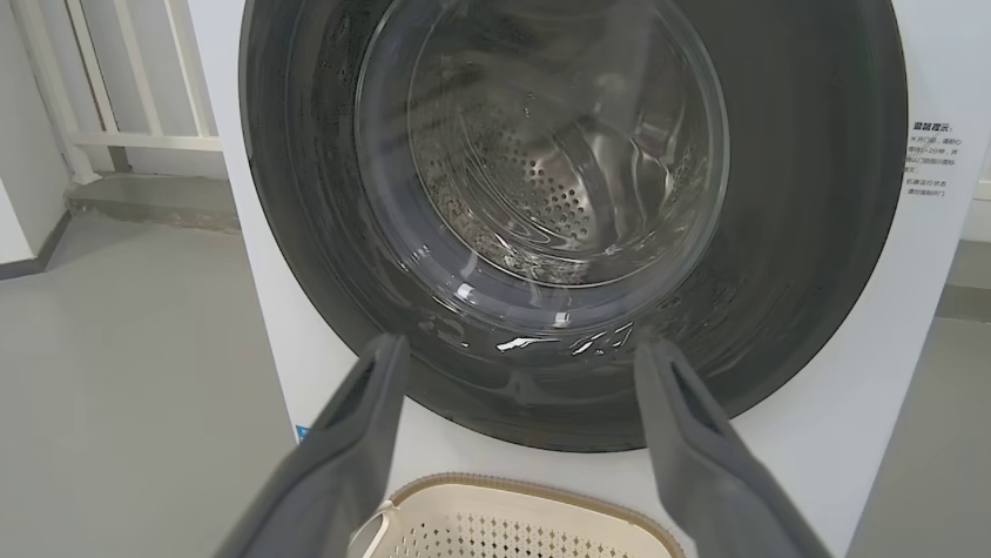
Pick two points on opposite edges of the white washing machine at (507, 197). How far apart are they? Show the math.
True size: about 57.4 cm
Edges: (236, 197), (969, 197)
Size in pixels = 969 - 236 = 733 px
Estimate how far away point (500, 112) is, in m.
0.460
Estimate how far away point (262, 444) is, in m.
0.811
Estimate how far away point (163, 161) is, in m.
1.721
